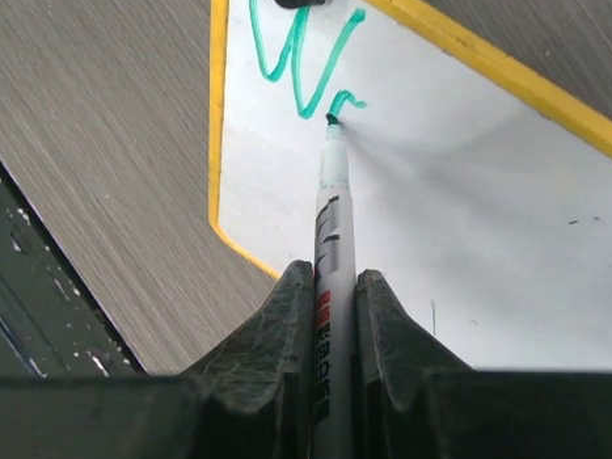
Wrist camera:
Of the two, the surface at (x=209, y=345) and the surface at (x=506, y=286), which is closest to the camera? -> The surface at (x=506, y=286)
camera-to-surface at (x=17, y=51) minus camera-to-surface at (x=537, y=412)? -> Approximately 32.0 centimeters
I'd like the distance from the camera to the surface at (x=133, y=186). -> Approximately 35.2 centimeters
Give the depth of the surface at (x=222, y=333) relative to the camera. -> Approximately 35.6 centimeters
how far between the surface at (x=209, y=345) and the surface at (x=133, y=186) -> Approximately 10.8 centimeters
From the camera, how far is the surface at (x=58, y=193)? -> Approximately 36.3 centimeters
